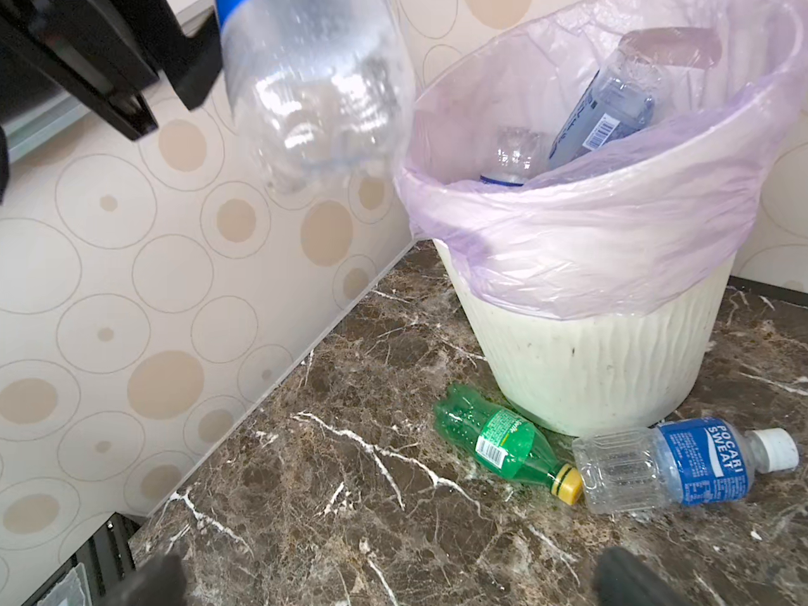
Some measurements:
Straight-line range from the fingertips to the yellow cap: 13.4 inches.
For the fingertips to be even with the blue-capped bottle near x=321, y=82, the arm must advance 3.1 inches.
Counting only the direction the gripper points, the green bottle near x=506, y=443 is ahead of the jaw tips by 10.2 inches.
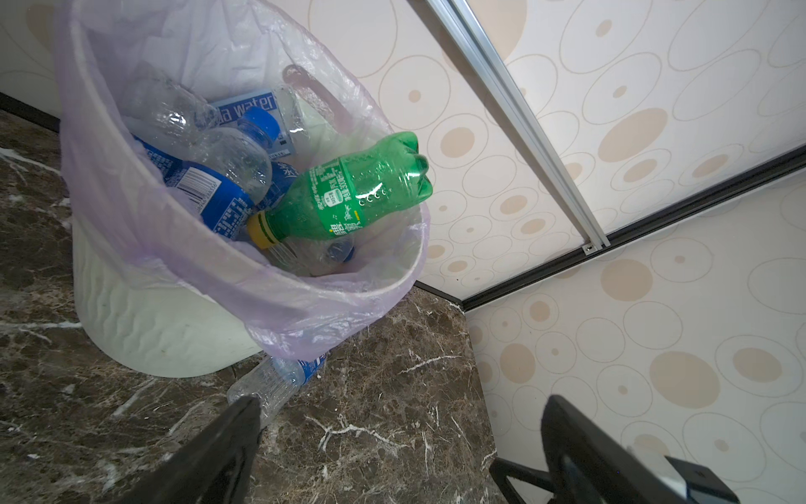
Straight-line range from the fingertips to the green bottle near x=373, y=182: 6.9 inches.
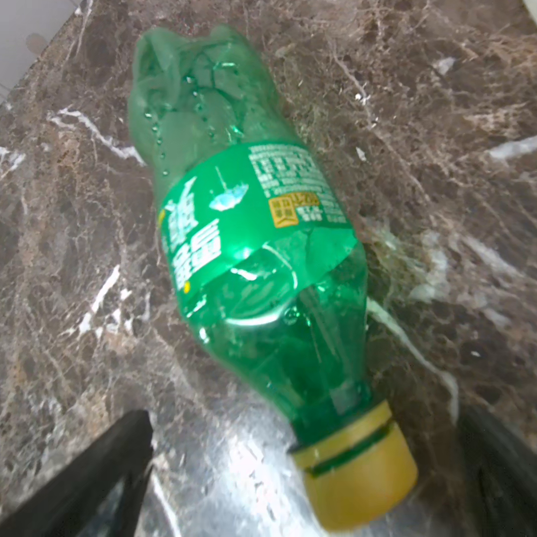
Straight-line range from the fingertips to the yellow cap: 0.8 inches.
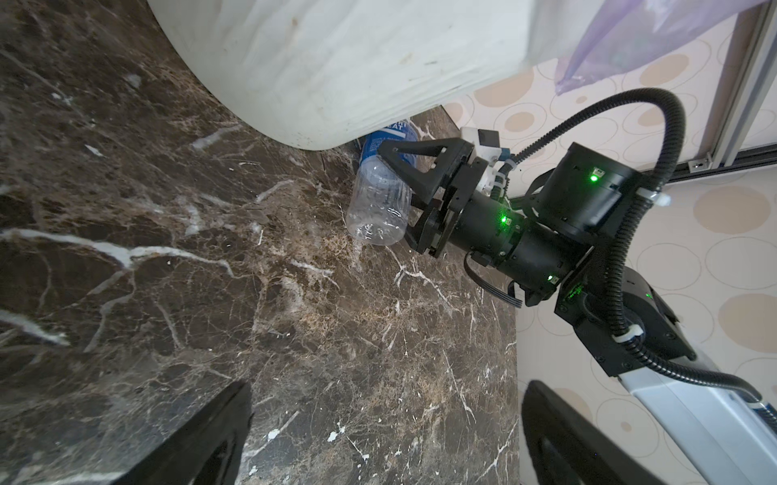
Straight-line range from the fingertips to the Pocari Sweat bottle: 7.0 inches.
